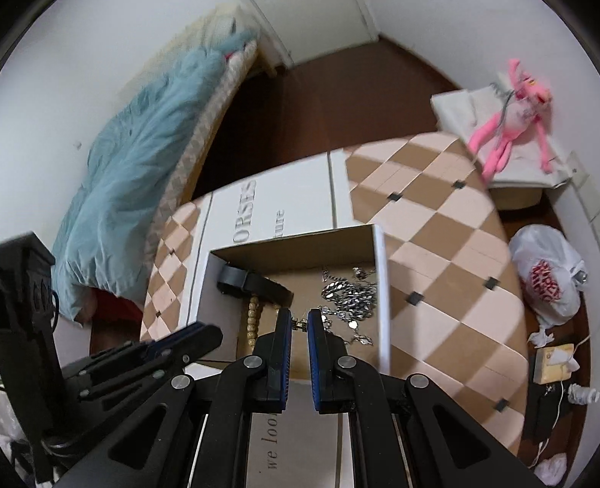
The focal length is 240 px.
Input: Looking at this photo, what's the depth of the surface at (269,85)?
Output: Roughly 1.685 metres.
Input: Looking at this photo, what's the depth of the surface at (400,121)?
Output: Roughly 0.903 metres.
Input: Looking at this photo, what's the depth of the surface at (361,103)?
Output: Roughly 1.065 metres.
